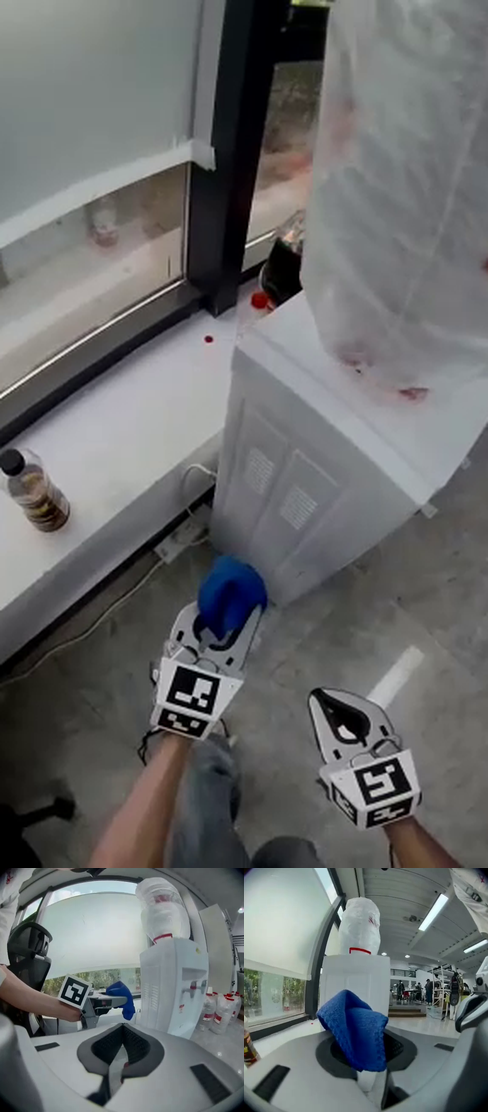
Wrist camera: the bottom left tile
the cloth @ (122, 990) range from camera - 24.8 centimetres.
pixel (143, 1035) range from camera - 7.0 centimetres.
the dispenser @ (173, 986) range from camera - 20.2 centimetres.
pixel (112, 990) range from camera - 23.8 centimetres.
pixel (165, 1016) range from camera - 25.5 centimetres.
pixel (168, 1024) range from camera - 23.5 centimetres.
